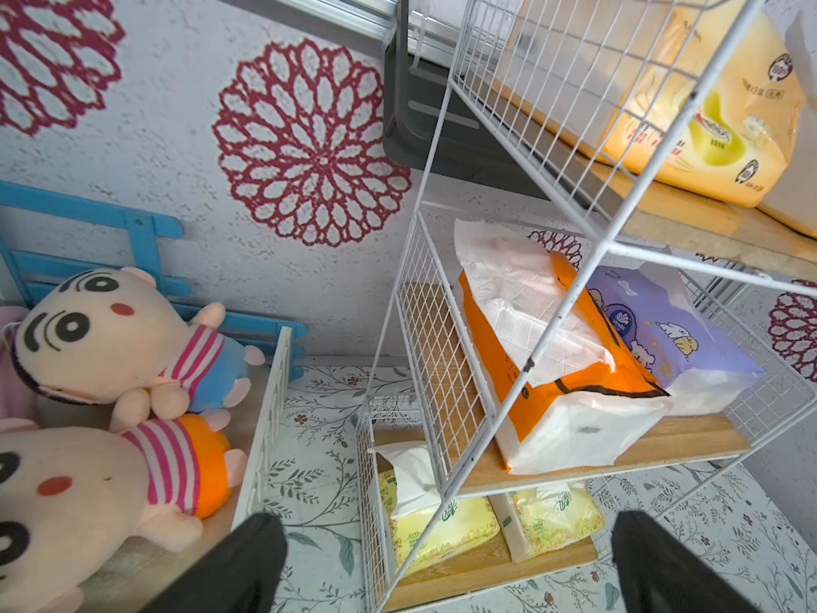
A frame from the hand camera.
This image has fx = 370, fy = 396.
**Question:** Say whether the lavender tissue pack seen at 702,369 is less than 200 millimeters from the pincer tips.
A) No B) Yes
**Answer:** A

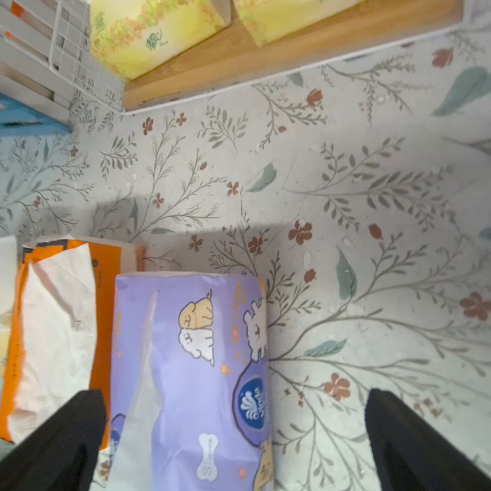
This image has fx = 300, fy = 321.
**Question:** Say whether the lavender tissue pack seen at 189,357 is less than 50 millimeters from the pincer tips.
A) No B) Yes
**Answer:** A

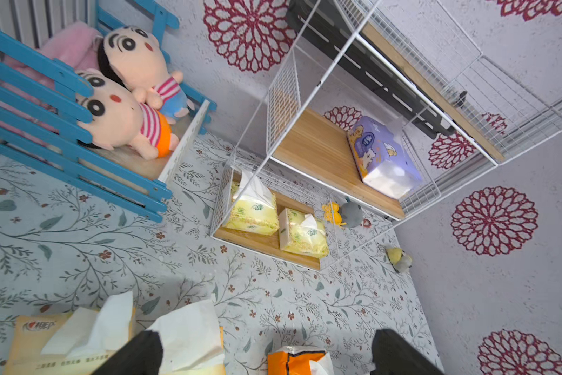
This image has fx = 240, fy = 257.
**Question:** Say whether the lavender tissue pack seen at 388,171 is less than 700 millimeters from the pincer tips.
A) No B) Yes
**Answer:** B

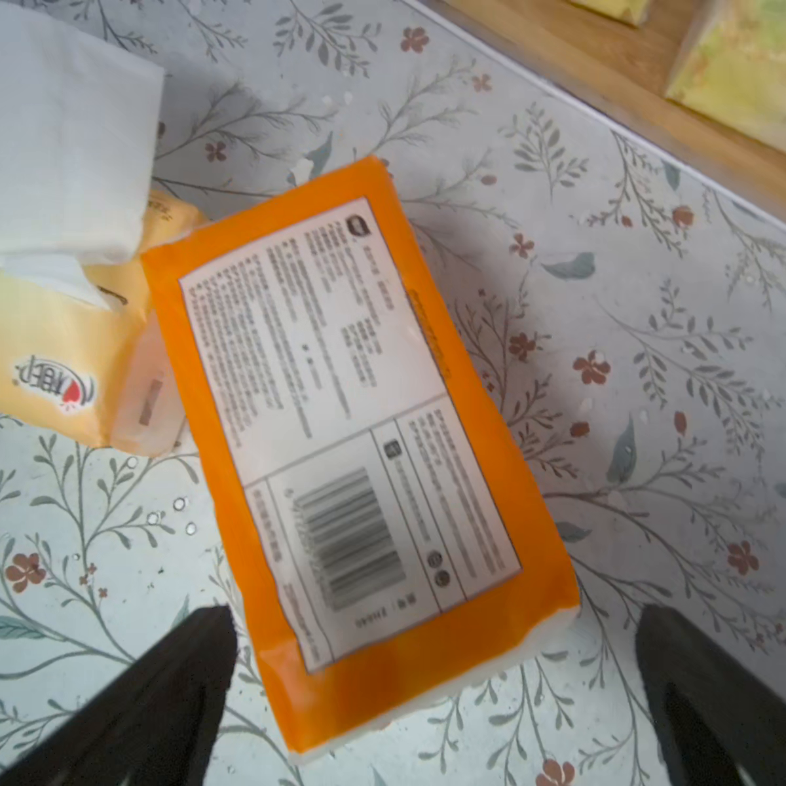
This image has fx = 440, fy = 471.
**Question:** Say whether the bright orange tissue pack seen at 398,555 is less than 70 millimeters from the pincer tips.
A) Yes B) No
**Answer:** A

